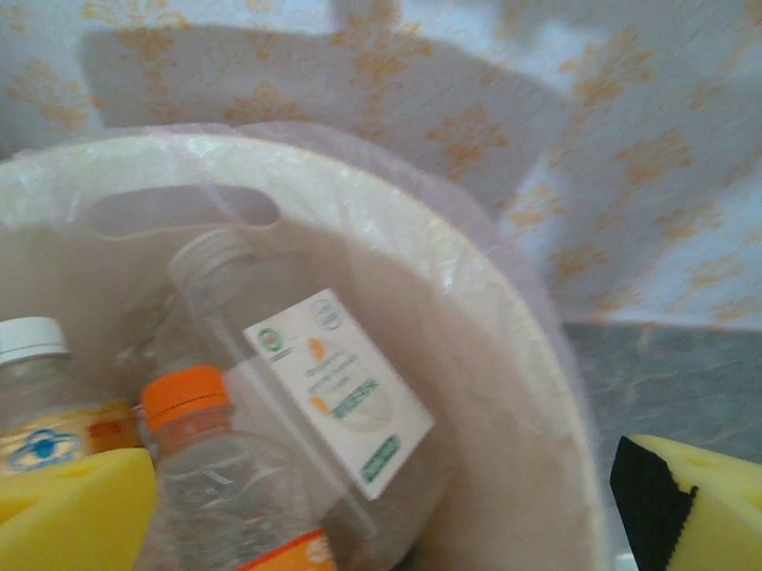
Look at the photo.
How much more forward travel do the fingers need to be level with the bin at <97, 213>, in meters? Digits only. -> 0.132
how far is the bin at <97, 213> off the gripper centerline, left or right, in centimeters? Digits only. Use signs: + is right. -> -12.9
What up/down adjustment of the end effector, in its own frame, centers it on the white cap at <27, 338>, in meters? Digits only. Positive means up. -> -0.024
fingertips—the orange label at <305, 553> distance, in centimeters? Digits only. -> 7.4
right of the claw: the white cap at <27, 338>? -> no
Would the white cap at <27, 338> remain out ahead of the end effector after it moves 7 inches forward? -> no
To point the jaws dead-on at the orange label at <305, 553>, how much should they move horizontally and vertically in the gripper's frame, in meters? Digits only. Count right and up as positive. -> -0.023, -0.066
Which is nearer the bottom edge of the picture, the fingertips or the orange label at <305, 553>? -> the orange label at <305, 553>
